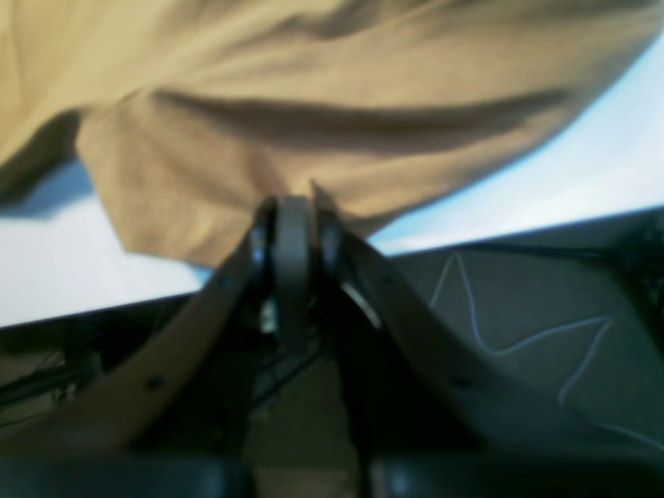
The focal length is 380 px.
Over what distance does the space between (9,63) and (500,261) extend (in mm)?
777

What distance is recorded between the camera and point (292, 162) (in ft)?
0.401

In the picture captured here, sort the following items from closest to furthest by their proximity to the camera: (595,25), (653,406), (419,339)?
(419,339) < (595,25) < (653,406)

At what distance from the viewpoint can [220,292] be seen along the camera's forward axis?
7.9 cm

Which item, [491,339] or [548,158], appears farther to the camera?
[491,339]

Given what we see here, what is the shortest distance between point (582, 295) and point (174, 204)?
797 millimetres

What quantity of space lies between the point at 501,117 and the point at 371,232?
4.5cm

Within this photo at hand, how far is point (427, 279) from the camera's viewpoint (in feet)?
2.654

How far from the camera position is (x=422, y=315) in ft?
0.242

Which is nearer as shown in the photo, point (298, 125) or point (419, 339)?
point (419, 339)

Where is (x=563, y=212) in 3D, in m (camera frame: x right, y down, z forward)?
(0.060, -0.010, 0.104)

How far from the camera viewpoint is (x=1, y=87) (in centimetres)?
18.5

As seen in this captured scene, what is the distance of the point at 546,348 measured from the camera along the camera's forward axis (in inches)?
29.54

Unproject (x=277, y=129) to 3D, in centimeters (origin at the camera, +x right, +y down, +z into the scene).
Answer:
(-1.8, -3.9, 12.1)

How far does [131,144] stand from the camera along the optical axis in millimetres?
133

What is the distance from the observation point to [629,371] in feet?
2.339

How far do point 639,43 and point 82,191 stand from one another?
20.2 cm

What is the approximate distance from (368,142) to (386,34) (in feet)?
0.107

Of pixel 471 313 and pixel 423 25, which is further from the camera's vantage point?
pixel 471 313

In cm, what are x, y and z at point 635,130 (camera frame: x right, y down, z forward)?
(7.4, -2.9, 9.8)

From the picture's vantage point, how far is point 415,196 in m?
0.107

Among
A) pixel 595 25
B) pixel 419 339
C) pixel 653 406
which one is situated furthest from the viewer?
pixel 653 406

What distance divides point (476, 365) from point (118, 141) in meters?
0.137
